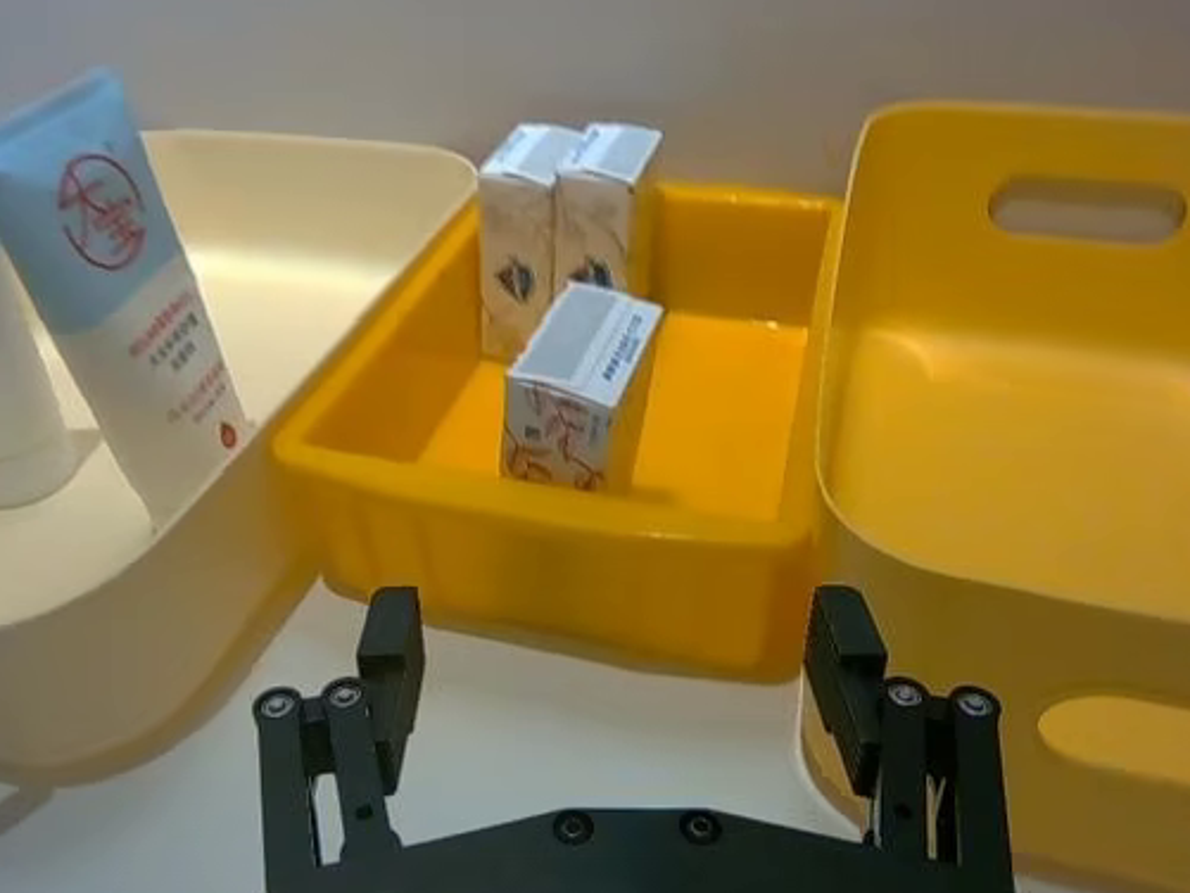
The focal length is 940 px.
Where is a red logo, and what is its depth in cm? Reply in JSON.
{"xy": [98, 195], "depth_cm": 30.4}
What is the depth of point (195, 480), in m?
0.354
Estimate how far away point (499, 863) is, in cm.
11.7
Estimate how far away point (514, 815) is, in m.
0.286
